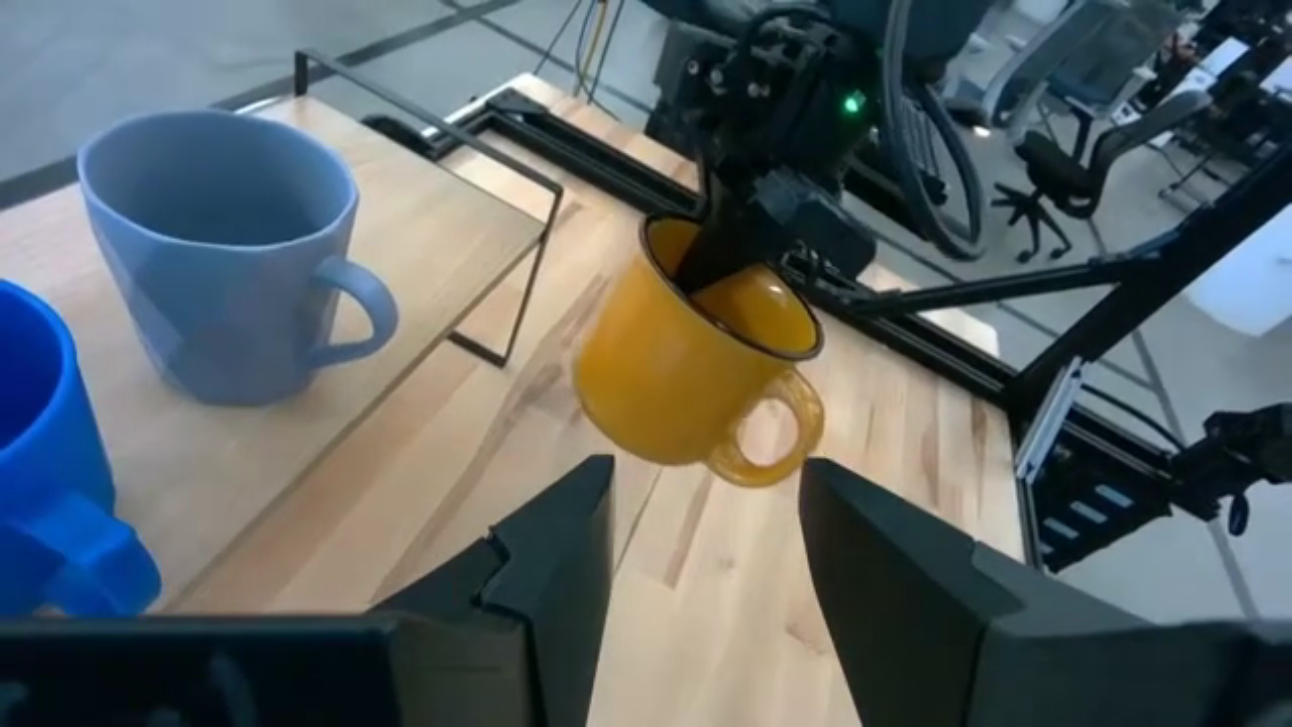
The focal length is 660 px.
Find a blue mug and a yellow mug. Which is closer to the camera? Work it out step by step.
Blue mug: pixel (223, 194), depth ≈ 26.9 cm
Yellow mug: pixel (683, 356), depth ≈ 31.6 cm
Compare the depths: 26.9 < 31.6
Answer: blue mug
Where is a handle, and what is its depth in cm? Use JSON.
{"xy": [723, 463], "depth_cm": 36.2}
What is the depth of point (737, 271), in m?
0.373
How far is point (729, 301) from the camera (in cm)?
38.2
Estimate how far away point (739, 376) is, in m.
0.320
